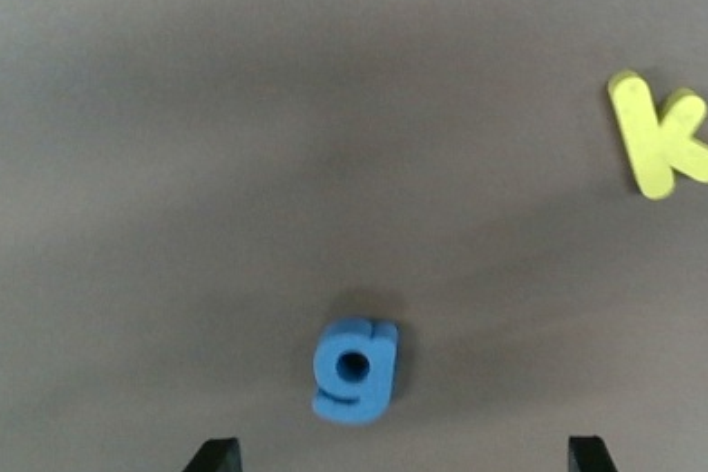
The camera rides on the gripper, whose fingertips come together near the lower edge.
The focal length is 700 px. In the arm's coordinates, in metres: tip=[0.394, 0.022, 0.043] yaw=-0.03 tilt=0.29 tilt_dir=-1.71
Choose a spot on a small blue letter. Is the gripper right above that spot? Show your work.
Small blue letter: at (357, 355)
Spot straight below the gripper: (418, 341)
Offset right in the picture: about -0.018 m
Offset up in the picture: about -0.005 m
Picture right, in the arm's axes = (cos(yaw), sin(yaw)) = (cos(-0.03), sin(-0.03)) = (1.000, -0.030)
Picture up, in the arm's axes = (-sin(yaw), cos(yaw)) = (0.030, 1.000)
Move = offset right * picture right + offset up * picture up = -0.018 * (1.000, -0.030) + (-0.005) * (0.030, 1.000) = (-0.018, -0.004) m
New position = tip + move = (0.394, 0.022) + (-0.018, -0.004) = (0.376, 0.018) m
Distance to move = sqrt((-0.018)^2 + (-0.004)^2) = 0.018 m
Lined up (within 0.02 m)? 0.018 < 0.02, so yes
